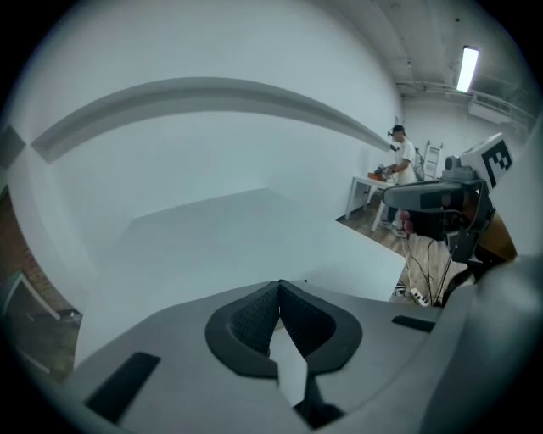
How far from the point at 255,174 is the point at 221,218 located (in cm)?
53.4

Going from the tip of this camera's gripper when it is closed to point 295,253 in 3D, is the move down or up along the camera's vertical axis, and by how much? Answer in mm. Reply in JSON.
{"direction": "down", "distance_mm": 65}

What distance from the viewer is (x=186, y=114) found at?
0.568 meters

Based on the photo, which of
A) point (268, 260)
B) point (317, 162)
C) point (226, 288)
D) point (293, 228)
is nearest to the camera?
point (226, 288)

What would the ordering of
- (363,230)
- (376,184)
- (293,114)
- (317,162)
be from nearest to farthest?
(293,114)
(317,162)
(376,184)
(363,230)

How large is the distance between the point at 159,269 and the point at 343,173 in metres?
2.076

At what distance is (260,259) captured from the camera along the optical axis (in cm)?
38.5

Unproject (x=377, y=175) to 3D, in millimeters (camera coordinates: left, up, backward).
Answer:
(-1720, 724, -1793)

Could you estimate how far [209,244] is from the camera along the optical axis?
44.4 cm

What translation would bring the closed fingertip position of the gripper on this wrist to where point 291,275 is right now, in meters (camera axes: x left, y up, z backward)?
(-0.035, -0.106, -0.220)

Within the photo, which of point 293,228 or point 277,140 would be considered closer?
point 293,228

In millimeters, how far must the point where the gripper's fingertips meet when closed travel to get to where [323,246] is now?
361

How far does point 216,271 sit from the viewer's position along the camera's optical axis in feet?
1.116

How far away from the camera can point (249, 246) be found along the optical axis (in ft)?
1.442

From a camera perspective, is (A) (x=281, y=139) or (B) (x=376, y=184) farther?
(B) (x=376, y=184)

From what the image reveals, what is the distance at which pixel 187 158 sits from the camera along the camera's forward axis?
0.690 meters

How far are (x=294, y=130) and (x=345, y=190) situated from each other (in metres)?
1.351

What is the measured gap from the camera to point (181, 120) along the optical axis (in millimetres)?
573

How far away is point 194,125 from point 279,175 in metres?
0.766

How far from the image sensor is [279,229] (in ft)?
1.748

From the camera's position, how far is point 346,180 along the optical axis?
1803 millimetres

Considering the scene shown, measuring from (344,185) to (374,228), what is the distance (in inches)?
34.59

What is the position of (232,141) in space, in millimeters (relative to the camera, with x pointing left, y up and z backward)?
(301, 532, -801)

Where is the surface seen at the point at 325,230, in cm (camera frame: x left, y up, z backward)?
(-20.6, -5.6, -51.2)

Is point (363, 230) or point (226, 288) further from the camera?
point (363, 230)

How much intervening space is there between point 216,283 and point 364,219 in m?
2.717

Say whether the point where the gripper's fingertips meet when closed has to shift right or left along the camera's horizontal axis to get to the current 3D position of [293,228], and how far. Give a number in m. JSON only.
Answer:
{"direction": "right", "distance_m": 0.069}
